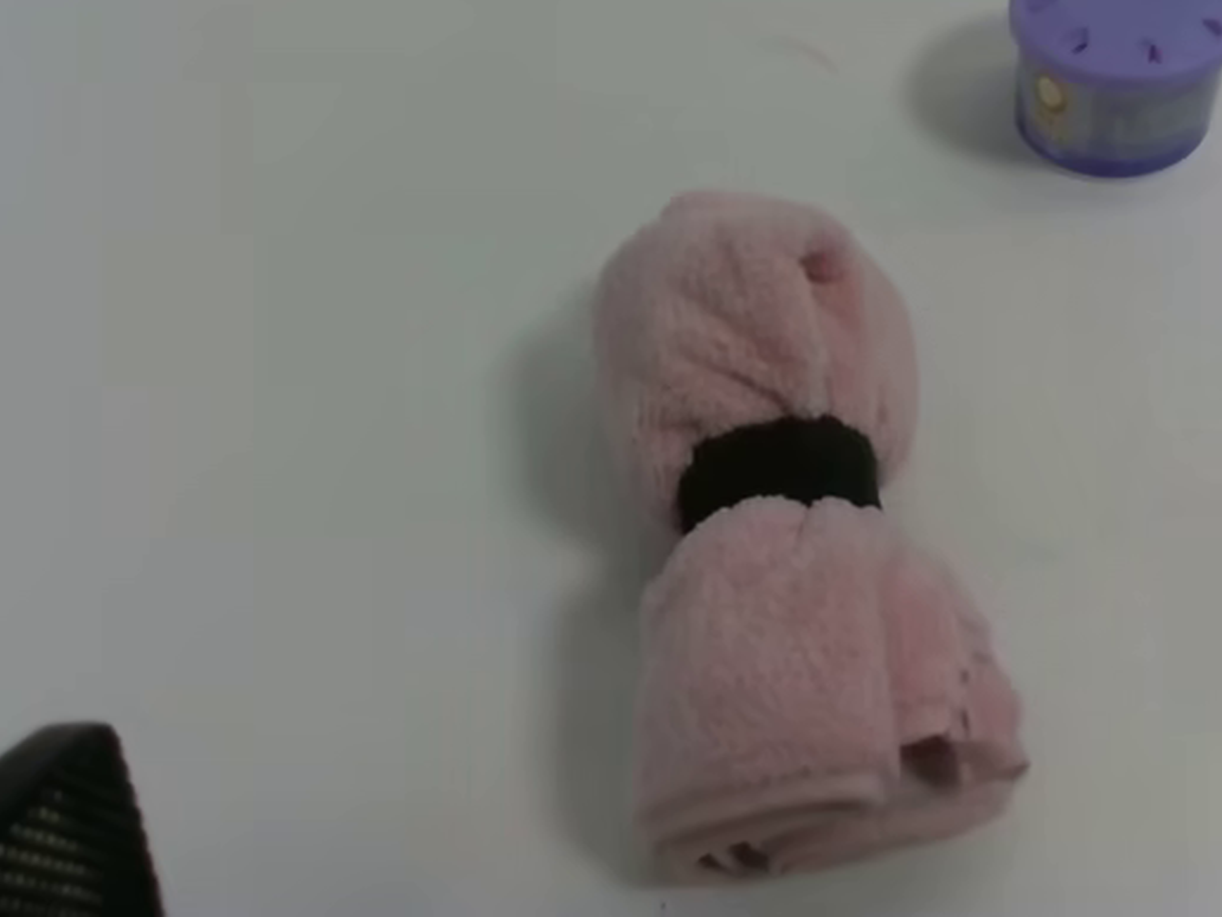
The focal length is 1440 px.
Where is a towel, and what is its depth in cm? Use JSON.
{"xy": [827, 716], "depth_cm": 30.2}
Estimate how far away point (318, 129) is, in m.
0.537
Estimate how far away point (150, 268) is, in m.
0.498
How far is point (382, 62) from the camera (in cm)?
55.9
